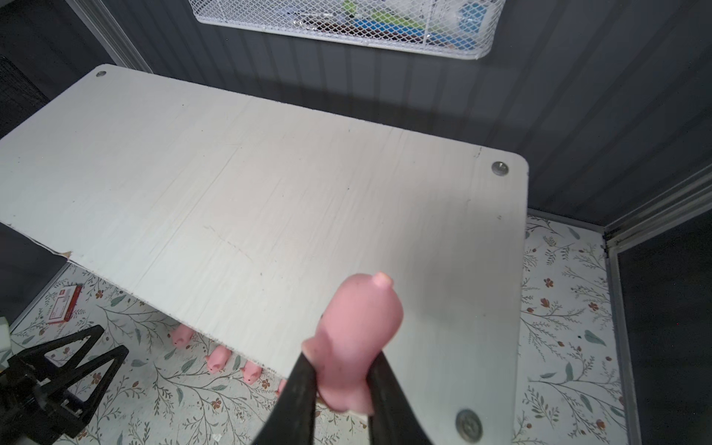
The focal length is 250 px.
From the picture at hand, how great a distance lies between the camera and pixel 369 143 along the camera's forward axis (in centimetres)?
21.8

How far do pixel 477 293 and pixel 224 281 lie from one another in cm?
16.3

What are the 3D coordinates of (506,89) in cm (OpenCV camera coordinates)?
(25.9, -18.9, 39.7)

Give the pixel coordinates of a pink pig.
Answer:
[360, 327]

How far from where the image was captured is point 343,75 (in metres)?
0.484

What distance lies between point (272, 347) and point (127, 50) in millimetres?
848

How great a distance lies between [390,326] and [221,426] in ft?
1.641

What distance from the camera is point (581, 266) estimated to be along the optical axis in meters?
0.488

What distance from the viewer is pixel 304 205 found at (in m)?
0.193

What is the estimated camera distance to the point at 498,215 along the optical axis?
6.91 inches

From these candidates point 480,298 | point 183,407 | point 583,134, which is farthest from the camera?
point 183,407

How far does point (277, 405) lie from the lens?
6.3cm

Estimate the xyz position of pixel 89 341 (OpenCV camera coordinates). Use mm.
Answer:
(-388, 180, 382)

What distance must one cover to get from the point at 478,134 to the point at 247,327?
1.640 feet

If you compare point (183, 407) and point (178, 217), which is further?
point (183, 407)

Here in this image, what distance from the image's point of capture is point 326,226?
18.3 cm

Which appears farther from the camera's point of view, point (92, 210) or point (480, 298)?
point (92, 210)

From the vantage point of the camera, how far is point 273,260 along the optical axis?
0.173m
